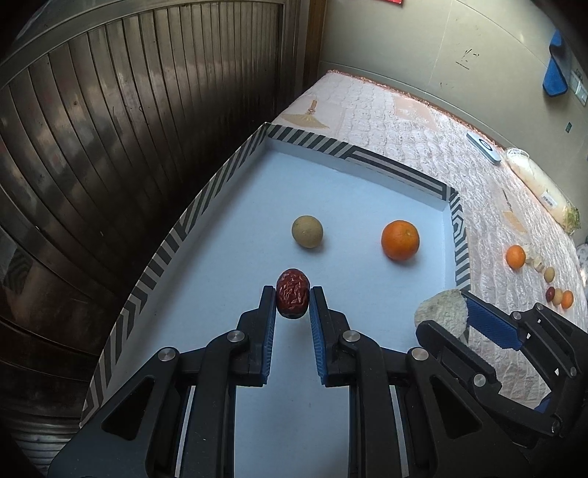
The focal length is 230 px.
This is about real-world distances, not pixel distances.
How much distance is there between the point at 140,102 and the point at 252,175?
167mm

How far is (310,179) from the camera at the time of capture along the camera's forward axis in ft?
0.74

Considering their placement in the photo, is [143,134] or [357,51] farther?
[357,51]

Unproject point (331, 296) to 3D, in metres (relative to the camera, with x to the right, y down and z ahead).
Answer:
(0.030, 0.041, 0.163)

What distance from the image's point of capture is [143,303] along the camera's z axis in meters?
0.13

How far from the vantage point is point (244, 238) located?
0.18m

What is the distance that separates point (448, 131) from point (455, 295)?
43.9 cm

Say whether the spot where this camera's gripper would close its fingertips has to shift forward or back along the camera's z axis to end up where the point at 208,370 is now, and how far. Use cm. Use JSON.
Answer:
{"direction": "back", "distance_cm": 7.0}

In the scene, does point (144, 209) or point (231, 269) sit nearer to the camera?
point (231, 269)

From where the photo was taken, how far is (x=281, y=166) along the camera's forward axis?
0.23 m

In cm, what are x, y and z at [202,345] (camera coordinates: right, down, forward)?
(-6.1, 7.2, 13.7)

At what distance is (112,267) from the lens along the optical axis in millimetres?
218

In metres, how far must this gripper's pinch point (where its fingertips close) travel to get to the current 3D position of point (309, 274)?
0.04

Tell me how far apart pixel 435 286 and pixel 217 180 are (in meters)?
0.21

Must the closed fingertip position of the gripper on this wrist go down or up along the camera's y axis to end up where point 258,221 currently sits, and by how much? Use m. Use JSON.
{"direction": "up", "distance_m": 0.051}

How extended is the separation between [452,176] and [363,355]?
12.68 inches

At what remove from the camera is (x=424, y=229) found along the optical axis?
8.02 inches

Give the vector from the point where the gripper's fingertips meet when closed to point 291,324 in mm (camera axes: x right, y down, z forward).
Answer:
(0, 24, 20)

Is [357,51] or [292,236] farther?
[357,51]

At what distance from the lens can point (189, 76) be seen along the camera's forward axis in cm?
23.2

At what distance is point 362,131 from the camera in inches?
11.67

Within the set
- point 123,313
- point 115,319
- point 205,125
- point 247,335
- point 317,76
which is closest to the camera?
point 247,335

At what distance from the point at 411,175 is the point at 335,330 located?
191 millimetres

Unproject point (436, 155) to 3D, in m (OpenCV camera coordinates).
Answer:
(0.233, -0.137, 0.291)

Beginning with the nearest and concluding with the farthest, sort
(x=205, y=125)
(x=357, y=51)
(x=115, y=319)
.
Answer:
(x=115, y=319), (x=205, y=125), (x=357, y=51)

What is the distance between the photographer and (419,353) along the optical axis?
0.07 meters

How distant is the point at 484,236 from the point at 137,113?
1.459 ft
